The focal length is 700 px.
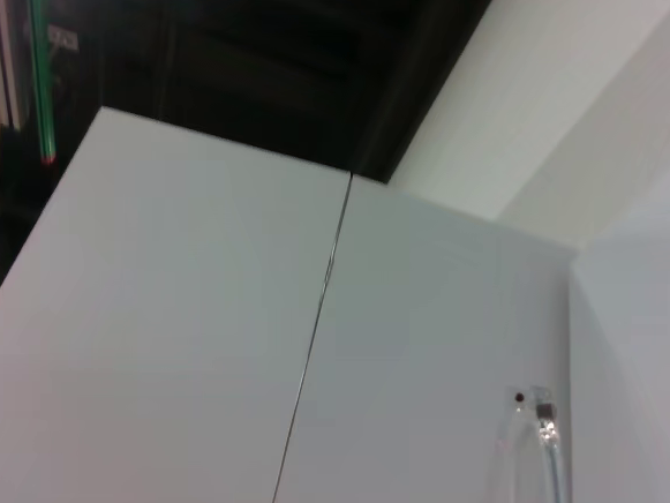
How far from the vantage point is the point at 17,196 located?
4.987 meters

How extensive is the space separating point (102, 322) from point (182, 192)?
0.695 feet

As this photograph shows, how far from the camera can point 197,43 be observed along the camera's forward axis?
168.52 inches

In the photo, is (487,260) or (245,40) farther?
(245,40)

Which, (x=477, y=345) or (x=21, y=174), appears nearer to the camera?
(x=477, y=345)

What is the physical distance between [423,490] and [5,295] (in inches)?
21.61

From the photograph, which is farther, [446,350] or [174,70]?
[174,70]

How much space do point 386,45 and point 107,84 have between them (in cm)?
190.3

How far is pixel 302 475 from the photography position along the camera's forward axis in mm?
818

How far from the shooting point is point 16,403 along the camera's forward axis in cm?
78.2

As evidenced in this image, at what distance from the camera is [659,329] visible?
79.3 cm

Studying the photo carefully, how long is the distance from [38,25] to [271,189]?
393.5cm

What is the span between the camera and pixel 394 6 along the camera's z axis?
391.7 centimetres

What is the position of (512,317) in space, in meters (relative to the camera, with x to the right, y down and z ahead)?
(0.253, 0.095, 0.994)

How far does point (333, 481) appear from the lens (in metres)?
0.823

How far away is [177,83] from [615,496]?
422.8 cm

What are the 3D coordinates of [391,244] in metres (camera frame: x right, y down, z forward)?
(0.082, -0.011, 1.005)

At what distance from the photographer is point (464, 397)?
916 millimetres

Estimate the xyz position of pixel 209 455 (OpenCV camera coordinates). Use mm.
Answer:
(-144, 233, 804)

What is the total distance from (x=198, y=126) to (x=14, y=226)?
4.762 feet

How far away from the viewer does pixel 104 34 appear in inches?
172.12
